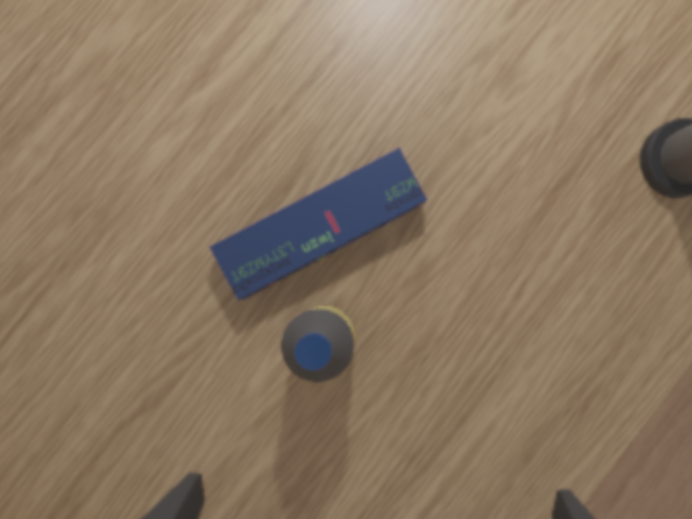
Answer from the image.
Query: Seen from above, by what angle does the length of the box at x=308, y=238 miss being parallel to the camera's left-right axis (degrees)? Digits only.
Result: 28
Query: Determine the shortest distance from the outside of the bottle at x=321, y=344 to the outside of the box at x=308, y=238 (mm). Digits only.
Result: 44
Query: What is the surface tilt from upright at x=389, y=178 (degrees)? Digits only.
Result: 90
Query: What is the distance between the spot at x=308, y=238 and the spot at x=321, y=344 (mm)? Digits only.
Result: 153
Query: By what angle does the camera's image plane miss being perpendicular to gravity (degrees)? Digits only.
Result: 4
